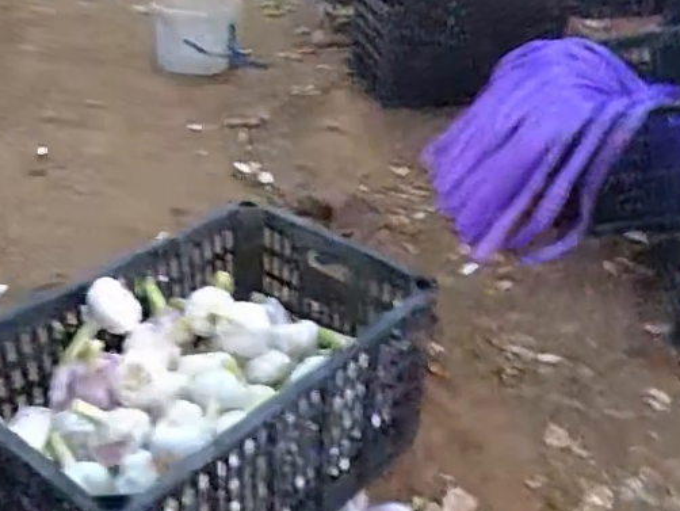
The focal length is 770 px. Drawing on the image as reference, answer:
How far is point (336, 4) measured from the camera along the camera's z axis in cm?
236.6

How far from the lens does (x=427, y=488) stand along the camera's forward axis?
0.903 m

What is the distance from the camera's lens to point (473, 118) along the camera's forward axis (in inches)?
55.95

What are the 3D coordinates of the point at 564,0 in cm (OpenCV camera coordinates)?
(54.9, -62.7, 194.7)

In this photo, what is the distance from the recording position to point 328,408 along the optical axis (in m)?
0.767

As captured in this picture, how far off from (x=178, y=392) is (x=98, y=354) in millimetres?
90

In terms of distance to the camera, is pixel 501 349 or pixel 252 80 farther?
pixel 252 80

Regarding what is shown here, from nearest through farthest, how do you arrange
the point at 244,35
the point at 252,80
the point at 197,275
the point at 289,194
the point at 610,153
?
the point at 197,275, the point at 610,153, the point at 289,194, the point at 252,80, the point at 244,35

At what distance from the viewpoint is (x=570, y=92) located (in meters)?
1.297

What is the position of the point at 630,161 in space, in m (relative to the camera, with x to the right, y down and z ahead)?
(0.457, -0.148, 1.256)

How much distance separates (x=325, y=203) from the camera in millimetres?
1391

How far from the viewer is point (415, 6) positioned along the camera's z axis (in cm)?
197.0

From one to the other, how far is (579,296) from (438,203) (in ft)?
1.078

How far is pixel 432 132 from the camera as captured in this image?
65.23 inches

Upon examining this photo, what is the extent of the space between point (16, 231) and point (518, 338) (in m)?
0.866

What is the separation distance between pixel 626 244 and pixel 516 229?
17.0cm

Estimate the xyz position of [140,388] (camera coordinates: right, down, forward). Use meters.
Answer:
(-0.195, 0.129, 0.742)

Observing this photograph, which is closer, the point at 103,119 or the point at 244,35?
the point at 103,119

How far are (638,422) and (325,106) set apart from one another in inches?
45.67

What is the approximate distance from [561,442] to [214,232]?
19.77 inches

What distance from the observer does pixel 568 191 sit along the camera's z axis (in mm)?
1294

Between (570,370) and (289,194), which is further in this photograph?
(289,194)

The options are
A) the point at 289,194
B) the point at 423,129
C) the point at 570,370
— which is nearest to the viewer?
the point at 570,370
